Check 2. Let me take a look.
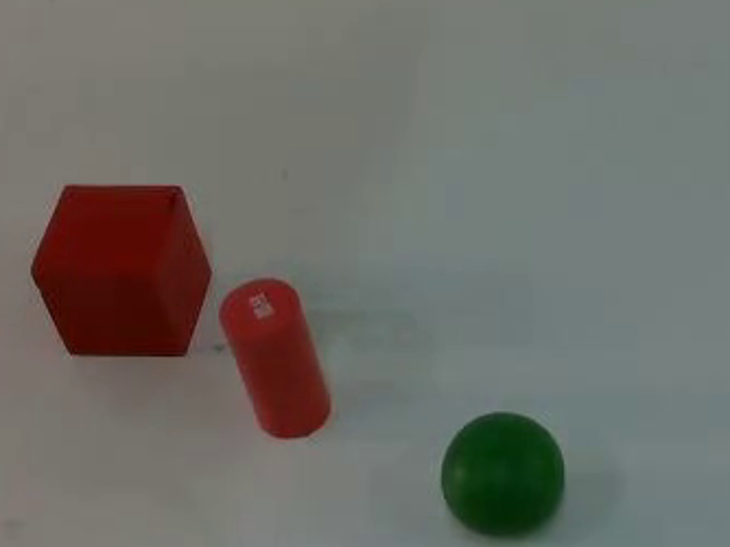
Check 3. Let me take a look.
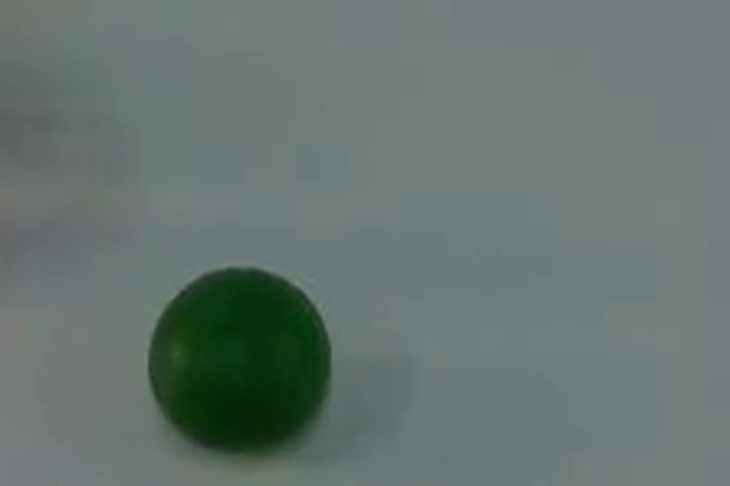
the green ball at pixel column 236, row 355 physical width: 4.3 centimeters
